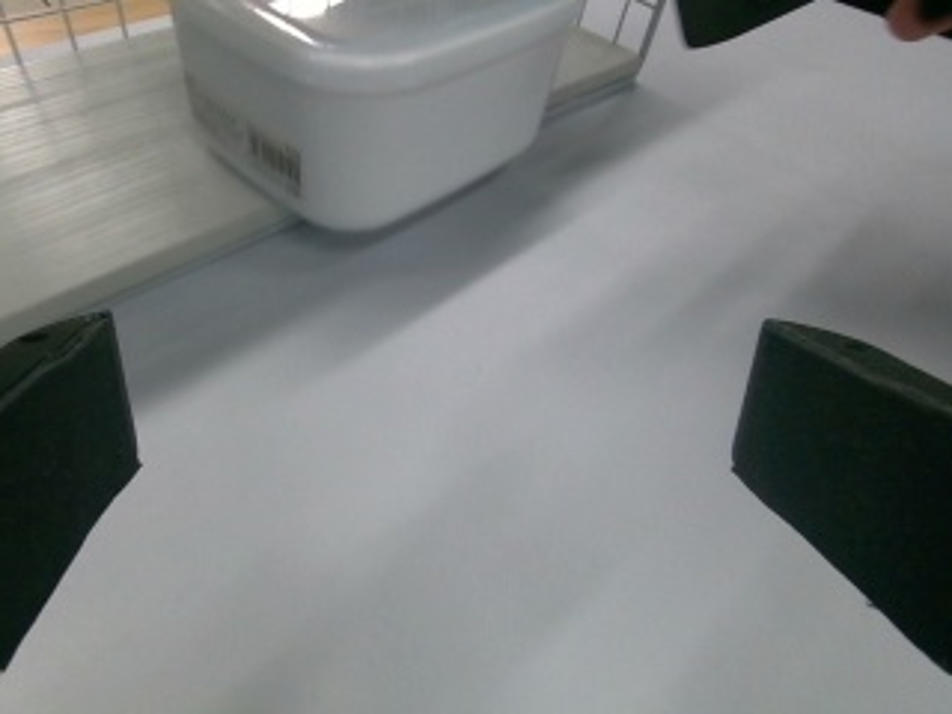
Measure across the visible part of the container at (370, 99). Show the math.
Real span ≈ 12.8 cm
Edges: (194, 114), (539, 114)
Span in pixels = 539 − 194 = 345 px
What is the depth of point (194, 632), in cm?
15.0
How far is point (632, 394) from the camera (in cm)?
20.7
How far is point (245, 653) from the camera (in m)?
0.148
